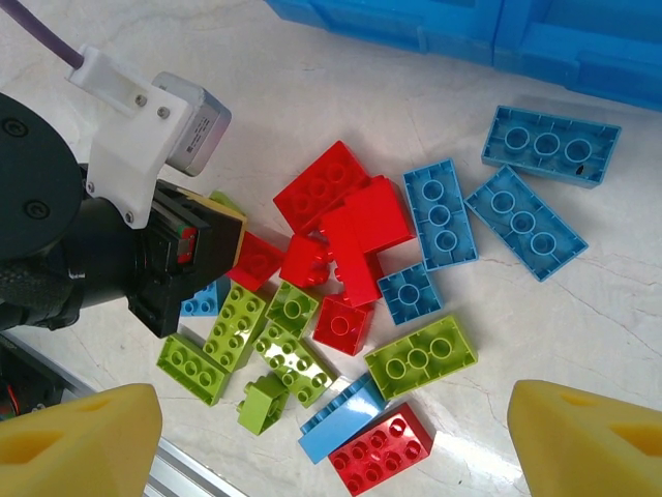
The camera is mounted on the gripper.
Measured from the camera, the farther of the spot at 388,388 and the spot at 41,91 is the spot at 41,91.
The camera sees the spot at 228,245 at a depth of 0.26 m.
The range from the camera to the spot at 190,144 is 0.21 m.
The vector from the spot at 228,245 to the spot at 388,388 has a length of 0.14 m.
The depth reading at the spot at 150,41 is 0.36 m.
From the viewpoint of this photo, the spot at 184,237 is 0.20 m away.
